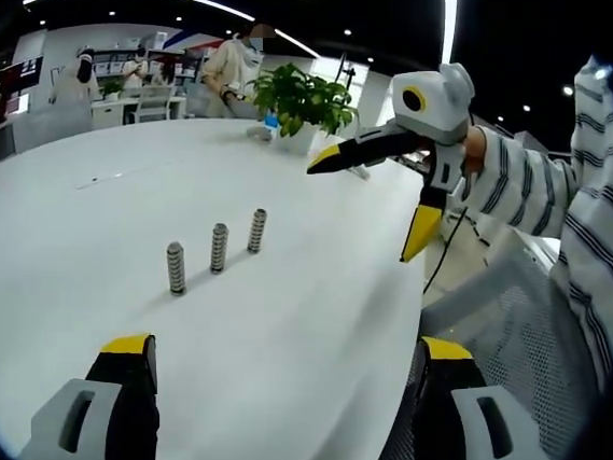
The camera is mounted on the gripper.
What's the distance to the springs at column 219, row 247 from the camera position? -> 21.4 centimeters.
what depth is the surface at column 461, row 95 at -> 14.6 centimeters.
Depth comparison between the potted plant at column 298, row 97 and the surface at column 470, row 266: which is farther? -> The surface at column 470, row 266.
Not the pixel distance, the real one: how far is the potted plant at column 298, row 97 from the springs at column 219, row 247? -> 63.7 centimeters.
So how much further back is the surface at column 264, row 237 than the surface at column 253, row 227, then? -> 5.5 centimeters.
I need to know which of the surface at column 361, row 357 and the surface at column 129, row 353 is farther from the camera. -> The surface at column 361, row 357.
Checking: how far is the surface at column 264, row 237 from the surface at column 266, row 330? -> 14.9 centimeters.
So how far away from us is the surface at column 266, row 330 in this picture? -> 19.5 centimeters.
